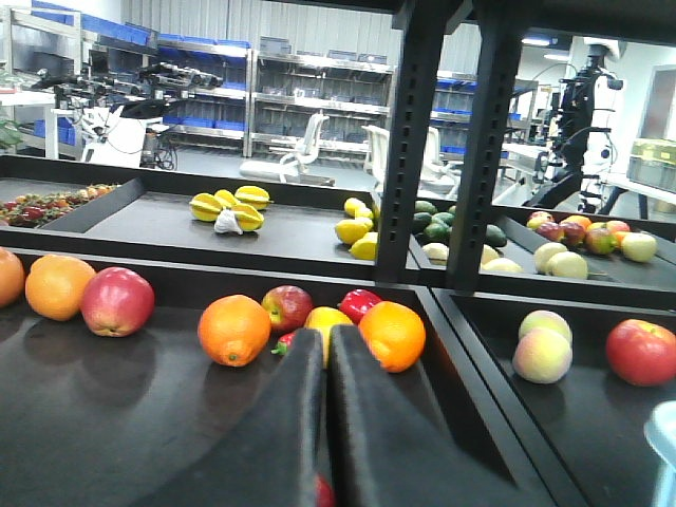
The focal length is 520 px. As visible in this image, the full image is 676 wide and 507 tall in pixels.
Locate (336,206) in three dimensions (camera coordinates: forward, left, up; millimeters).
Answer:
(1644, -29, 77)

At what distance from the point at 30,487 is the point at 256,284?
43.5cm

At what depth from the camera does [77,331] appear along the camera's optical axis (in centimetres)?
74.2

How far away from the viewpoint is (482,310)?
0.858 meters

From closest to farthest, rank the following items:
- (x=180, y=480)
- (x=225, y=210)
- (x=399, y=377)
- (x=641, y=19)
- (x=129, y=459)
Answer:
(x=180, y=480) → (x=129, y=459) → (x=399, y=377) → (x=641, y=19) → (x=225, y=210)

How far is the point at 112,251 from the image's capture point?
932 mm

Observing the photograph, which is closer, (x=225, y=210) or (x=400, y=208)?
(x=400, y=208)

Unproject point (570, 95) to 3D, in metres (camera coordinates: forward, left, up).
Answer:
(2.500, -1.153, 0.642)

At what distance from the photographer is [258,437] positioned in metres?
0.073

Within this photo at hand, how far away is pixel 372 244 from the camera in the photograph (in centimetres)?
115.3

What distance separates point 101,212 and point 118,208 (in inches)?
4.13

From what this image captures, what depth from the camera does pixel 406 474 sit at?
2.47 inches

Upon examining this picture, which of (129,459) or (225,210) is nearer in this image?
(129,459)

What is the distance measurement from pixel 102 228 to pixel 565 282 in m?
0.990

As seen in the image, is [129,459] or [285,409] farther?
[129,459]

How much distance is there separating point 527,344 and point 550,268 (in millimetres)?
459

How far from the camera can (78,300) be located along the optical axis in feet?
2.429

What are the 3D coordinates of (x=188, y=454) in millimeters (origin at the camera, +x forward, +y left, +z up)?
(524, 138, -223)

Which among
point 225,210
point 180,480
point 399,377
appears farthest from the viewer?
point 225,210

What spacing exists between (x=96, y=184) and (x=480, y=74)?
122.2cm

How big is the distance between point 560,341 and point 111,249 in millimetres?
741

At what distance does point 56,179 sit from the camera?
1.599 meters

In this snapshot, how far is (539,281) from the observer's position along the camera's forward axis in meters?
0.959
